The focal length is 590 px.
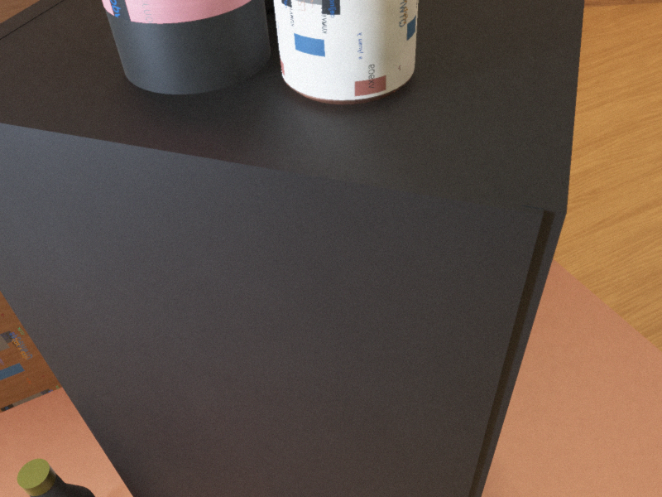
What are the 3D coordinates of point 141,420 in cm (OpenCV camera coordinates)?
(-17.0, 15.4, 53.0)

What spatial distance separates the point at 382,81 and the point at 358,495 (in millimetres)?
343

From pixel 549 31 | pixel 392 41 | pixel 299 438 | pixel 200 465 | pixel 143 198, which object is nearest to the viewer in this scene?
pixel 392 41

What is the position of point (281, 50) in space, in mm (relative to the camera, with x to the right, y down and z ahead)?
(-26, -104, 312)

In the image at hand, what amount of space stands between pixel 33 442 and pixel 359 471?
608mm

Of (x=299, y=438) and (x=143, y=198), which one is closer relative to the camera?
(x=143, y=198)

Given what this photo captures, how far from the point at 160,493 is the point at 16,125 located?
1.573 feet

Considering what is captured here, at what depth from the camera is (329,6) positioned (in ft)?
0.89

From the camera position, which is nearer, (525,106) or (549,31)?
(525,106)

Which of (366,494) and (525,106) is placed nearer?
(525,106)

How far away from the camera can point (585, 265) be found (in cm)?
189.9

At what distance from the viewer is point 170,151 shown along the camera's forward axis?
0.942 feet

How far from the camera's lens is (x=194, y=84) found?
0.32 m

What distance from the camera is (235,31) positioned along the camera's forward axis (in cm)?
31.5

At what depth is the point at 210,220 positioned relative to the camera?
0.31 meters

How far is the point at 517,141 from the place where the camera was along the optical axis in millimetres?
280

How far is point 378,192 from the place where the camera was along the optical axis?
26.2 cm

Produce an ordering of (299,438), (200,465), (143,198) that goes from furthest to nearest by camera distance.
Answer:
(200,465) → (299,438) → (143,198)

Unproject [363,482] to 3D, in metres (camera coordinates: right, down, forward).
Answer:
(0.026, 0.185, 0.467)

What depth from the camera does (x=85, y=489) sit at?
2.113 ft

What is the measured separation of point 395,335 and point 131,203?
0.16 meters

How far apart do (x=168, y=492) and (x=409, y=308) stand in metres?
0.46

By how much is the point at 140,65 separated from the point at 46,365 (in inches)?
41.74
